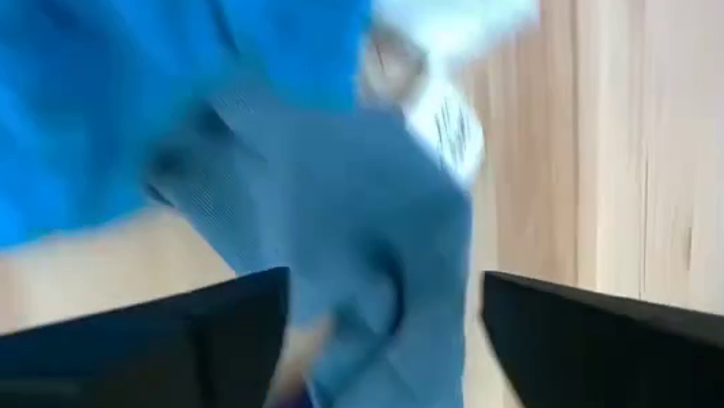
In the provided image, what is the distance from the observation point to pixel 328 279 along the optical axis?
0.164 meters

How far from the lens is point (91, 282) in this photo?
16.0cm

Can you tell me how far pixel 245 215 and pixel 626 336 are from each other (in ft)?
0.391

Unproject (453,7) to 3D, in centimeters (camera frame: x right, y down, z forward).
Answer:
(3.0, -6.5, 14.7)

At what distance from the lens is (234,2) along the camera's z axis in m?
0.121

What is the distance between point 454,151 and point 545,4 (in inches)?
2.43

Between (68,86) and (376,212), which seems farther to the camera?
(376,212)

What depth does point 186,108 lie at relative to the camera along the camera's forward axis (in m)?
0.143

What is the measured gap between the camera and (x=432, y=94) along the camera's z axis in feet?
0.538

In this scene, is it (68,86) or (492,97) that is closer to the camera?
(68,86)

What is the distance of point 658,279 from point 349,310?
13.7 cm

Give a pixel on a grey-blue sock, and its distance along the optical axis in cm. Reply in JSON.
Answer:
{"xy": [344, 250], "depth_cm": 16.4}

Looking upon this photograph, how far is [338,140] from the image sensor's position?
0.153m

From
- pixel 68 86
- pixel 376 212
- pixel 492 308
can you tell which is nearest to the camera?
pixel 492 308

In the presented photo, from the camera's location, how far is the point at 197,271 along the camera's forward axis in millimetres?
165

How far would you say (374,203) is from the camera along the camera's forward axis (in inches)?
6.34

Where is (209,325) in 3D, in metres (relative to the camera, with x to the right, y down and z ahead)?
(-0.021, 0.017, 0.059)

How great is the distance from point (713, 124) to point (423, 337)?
147 millimetres
